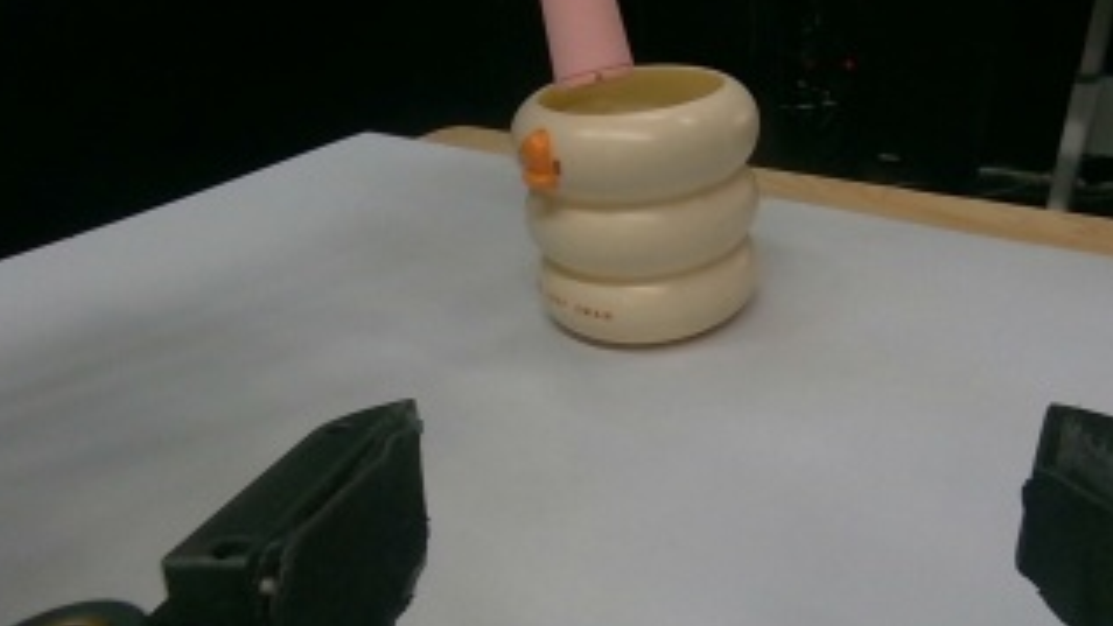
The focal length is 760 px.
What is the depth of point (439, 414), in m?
0.307
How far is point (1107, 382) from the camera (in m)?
0.283
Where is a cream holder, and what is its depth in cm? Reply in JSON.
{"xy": [635, 145], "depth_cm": 27.9}
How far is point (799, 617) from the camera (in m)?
0.211
